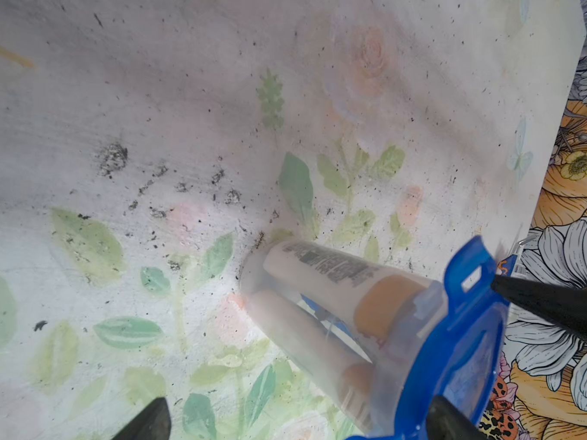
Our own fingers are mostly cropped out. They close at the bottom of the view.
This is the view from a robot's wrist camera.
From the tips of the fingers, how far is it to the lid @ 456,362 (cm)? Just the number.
7.0
